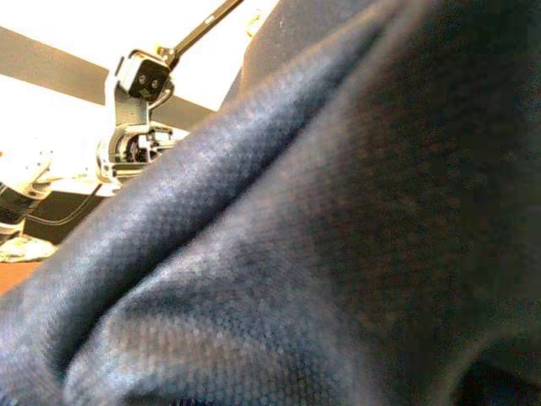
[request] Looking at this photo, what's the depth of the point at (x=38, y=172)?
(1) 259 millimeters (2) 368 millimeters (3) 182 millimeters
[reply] (2) 368 millimeters
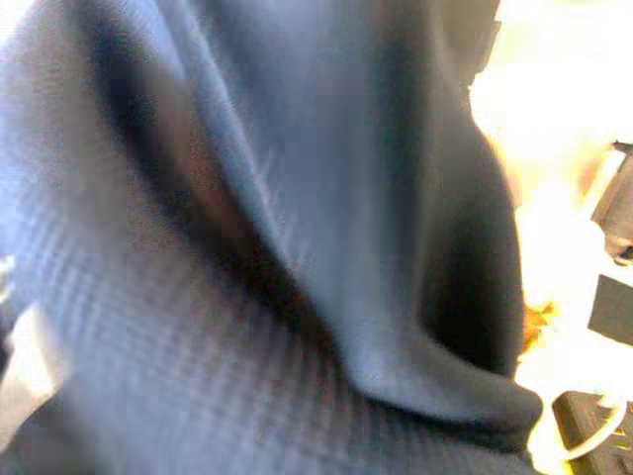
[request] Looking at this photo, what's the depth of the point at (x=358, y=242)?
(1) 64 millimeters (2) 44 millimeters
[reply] (1) 64 millimeters
